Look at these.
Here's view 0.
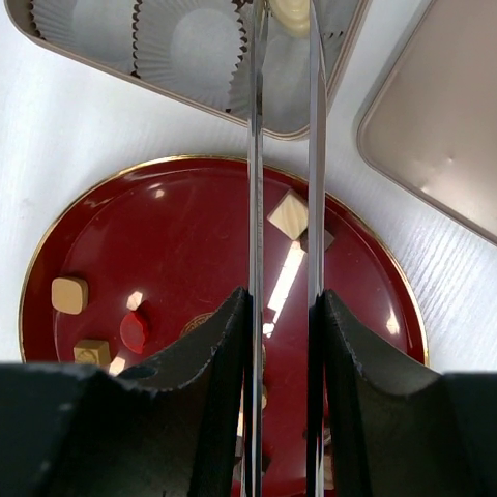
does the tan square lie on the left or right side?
Left
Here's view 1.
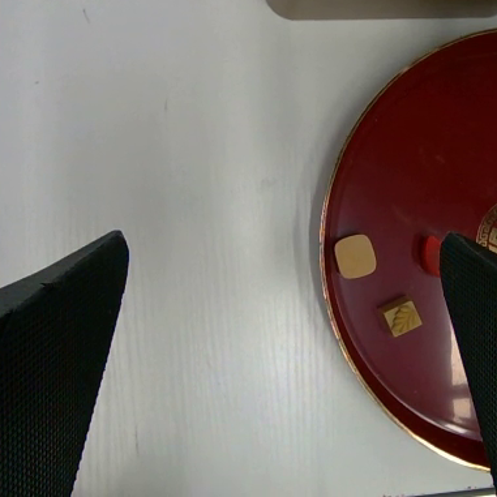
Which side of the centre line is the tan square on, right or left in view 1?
Right
